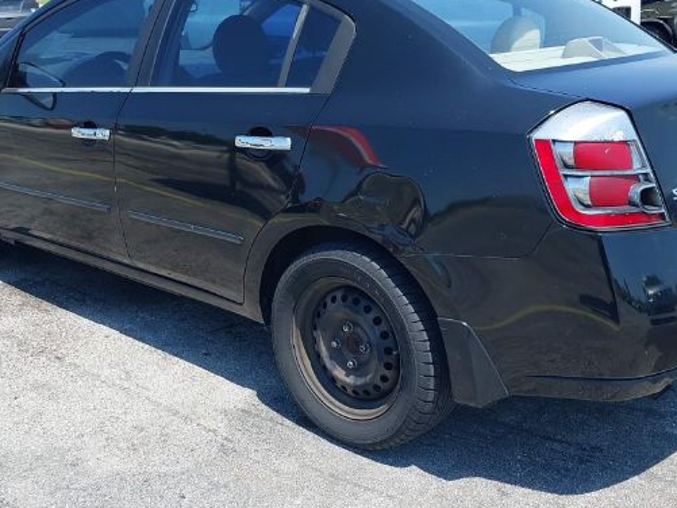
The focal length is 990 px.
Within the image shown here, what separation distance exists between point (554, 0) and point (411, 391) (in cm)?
182

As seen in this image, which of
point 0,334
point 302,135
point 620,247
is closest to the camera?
point 620,247

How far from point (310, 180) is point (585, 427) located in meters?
1.38

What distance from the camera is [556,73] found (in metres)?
3.30

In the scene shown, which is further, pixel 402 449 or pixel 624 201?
pixel 402 449

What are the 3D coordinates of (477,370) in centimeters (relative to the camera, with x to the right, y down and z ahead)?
(43, 36, 316)

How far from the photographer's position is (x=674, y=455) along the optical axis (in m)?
3.53

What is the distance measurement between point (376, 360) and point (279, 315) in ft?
1.42

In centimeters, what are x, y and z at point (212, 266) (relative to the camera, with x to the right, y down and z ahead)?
(-49, 5, 386)

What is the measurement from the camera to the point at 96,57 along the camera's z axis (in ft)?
14.4

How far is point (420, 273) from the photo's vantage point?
317 centimetres

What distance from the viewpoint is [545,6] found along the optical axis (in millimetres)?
3974

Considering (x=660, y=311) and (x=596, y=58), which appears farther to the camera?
(x=596, y=58)

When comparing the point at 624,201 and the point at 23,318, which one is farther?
the point at 23,318

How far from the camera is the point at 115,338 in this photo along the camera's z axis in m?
4.54

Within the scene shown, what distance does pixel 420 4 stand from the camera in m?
3.49

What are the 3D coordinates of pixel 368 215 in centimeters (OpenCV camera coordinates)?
(10, -13, 324)

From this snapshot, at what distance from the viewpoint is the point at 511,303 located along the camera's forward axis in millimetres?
3033

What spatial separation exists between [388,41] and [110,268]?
1.79 m

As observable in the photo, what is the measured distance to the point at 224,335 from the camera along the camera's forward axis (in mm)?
4576

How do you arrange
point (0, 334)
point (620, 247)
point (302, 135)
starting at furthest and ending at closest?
point (0, 334) > point (302, 135) > point (620, 247)

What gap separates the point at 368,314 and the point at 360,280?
150 millimetres

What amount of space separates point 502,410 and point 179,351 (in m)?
1.43
